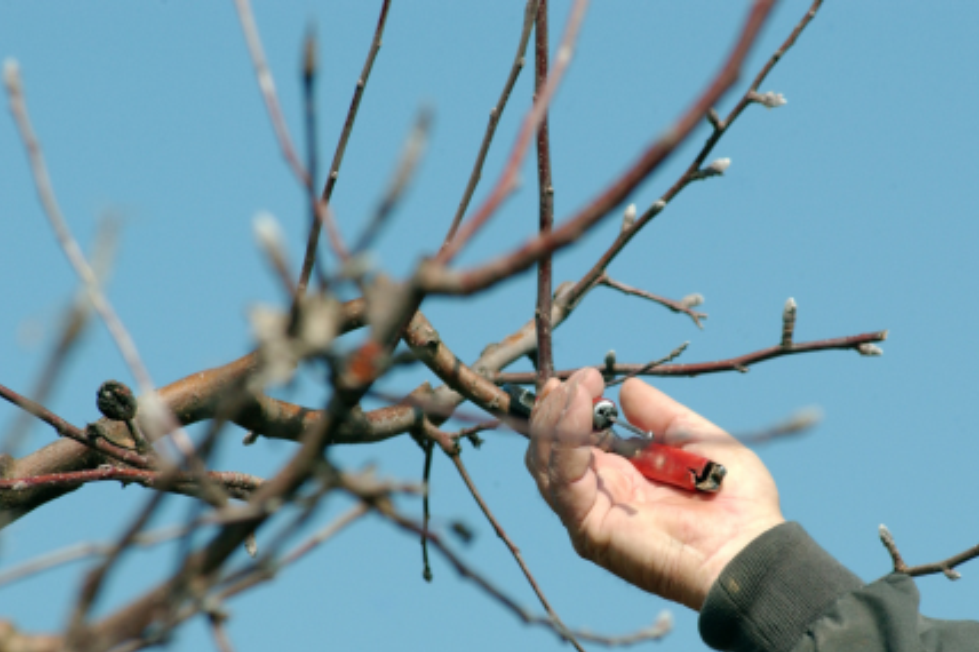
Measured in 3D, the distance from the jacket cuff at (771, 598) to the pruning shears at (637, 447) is 0.166 m.
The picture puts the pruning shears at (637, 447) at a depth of 1.146 m.
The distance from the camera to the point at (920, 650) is 0.966 m.
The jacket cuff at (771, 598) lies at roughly 1.036 m from the camera.
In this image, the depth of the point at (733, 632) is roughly 1.052 m.
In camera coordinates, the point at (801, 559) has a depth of 1.053 m.
